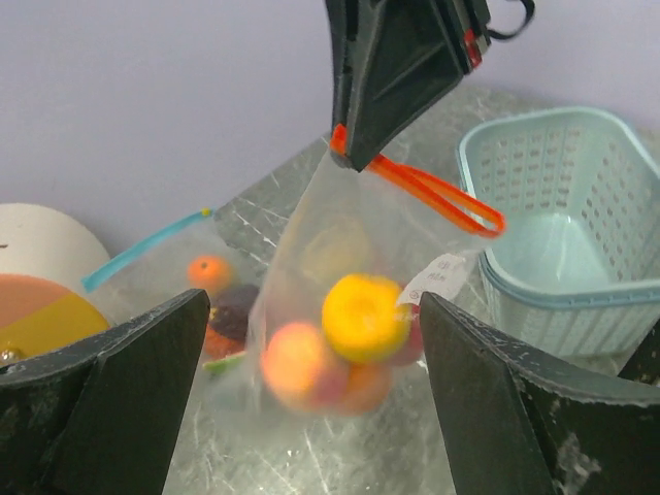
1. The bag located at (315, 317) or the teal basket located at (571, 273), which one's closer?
The bag
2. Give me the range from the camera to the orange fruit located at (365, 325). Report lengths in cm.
32.1 centimetres
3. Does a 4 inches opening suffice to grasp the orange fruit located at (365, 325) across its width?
Yes
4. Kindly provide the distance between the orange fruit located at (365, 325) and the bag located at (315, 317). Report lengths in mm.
49 millimetres
